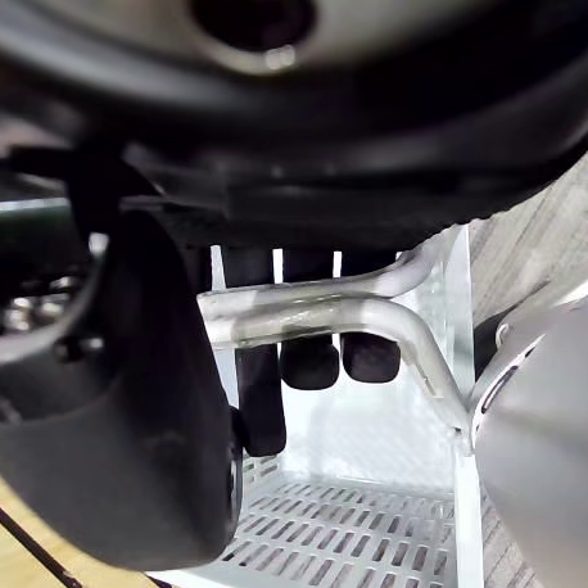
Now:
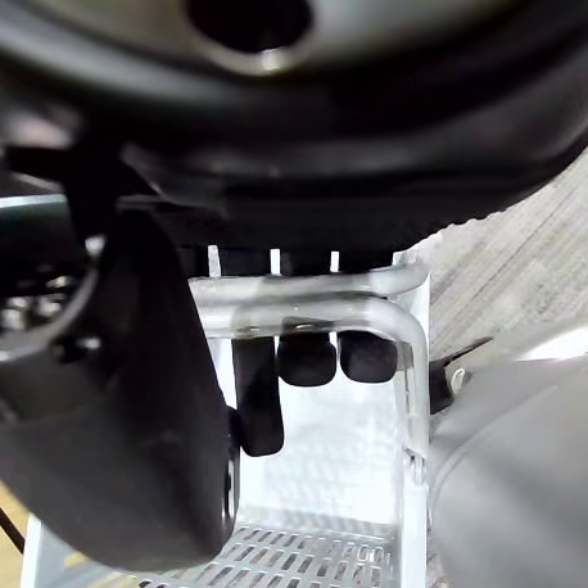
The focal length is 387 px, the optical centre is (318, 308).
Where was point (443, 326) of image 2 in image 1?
[493, 277]
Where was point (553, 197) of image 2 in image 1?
hidden
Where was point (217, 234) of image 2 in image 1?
on the gripper
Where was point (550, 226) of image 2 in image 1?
hidden
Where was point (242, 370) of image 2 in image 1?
on the gripper
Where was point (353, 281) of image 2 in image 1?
moved
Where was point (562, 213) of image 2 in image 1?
out of view
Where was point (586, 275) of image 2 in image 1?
out of view
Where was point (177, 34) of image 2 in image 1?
on the gripper
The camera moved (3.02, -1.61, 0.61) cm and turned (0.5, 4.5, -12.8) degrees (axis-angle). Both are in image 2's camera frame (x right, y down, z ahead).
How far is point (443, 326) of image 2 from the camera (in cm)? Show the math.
In image 1: (493, 277)
Lens distortion: small
Without the rotation = (493, 277) rotated by (-0.5, -4.5, 12.8) degrees = (460, 316)
Disparity in x = 460 - 443 = 17 px
Pixels from centre = 460 - 318 = 142 px
Depth = (focal length · move right - pixels from centre · move ahead) / disparity = (387 · 3.02 - 142 · 0.61) / 17 = (1168.74 - 86.62) / 17 = 1082.12 / 17 = 63.7 cm
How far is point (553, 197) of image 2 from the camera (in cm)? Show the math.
In image 1: hidden, so can't triangulate
Depth ≈ 60.3 cm
